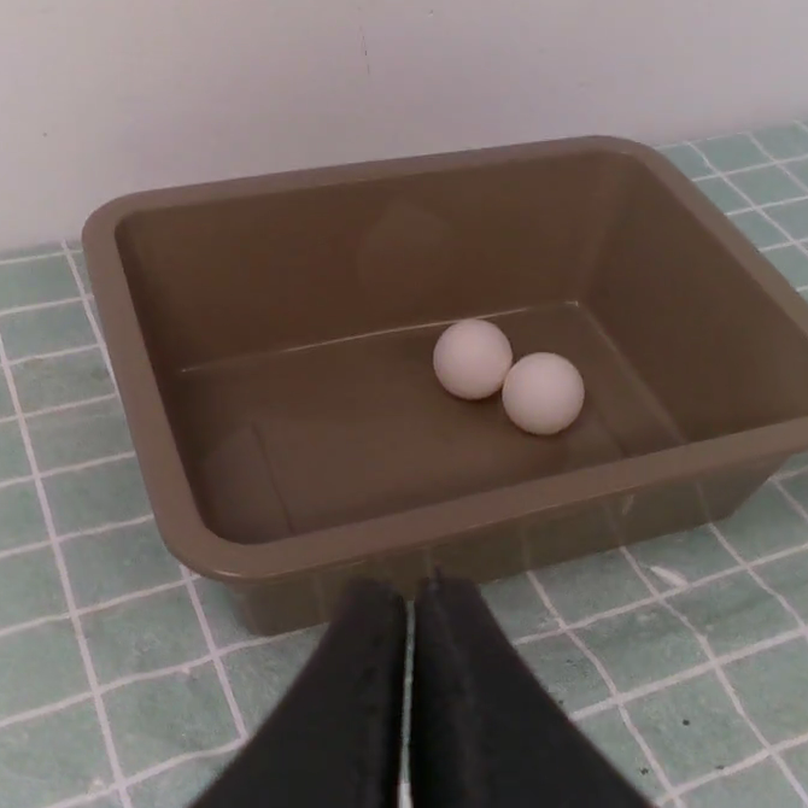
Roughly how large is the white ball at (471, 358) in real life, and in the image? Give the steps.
Real size ≈ 4.1 cm
Edges: (454, 395), (488, 322)
Size in pixels = √((488 − 454)² + (395 − 322)²) = 81 px
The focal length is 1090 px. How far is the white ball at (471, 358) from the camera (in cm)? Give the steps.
Distance = focal length × real size ÷ size in pixels = 1090 × 4.1 ÷ 81 = 55.2 cm
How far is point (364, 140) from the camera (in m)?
0.659
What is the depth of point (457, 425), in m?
0.541
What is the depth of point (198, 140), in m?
0.611
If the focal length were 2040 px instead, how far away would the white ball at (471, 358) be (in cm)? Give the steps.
Distance = focal length × real size ÷ size in pixels = 2040 × 4.1 ÷ 81 = 103.3 cm
